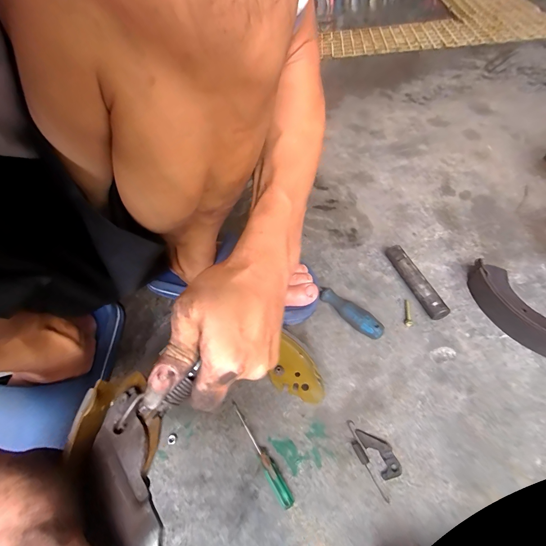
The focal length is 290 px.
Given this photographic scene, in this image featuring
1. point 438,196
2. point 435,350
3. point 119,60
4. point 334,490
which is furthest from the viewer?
point 438,196

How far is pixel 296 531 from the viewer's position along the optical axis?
0.290 m

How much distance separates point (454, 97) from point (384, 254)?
59.2 cm

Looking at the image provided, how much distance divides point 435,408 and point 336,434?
11.7 centimetres

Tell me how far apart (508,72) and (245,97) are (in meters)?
1.063

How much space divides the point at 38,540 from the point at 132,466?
50mm

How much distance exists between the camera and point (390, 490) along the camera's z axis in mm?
301

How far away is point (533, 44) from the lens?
0.914 m

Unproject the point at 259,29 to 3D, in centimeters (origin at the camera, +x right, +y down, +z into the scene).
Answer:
(-0.6, -9.3, 11.1)

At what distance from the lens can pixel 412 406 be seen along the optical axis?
1.129ft

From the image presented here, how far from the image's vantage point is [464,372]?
1.183 ft

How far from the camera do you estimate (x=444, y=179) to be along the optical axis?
0.578 m

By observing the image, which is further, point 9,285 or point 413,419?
point 413,419

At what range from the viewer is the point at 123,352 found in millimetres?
429

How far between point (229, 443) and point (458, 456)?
248 millimetres

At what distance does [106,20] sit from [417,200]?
0.559 m

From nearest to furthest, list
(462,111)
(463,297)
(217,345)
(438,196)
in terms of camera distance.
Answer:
1. (217,345)
2. (463,297)
3. (438,196)
4. (462,111)

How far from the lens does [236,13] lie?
10.3 centimetres

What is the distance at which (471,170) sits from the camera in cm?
58.6

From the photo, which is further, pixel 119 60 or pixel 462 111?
pixel 462 111

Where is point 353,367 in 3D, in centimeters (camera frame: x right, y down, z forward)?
(10.2, 12.1, 37.8)

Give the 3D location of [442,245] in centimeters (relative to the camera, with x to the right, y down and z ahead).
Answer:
(27.6, -4.5, 48.1)

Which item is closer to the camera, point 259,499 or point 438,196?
point 259,499
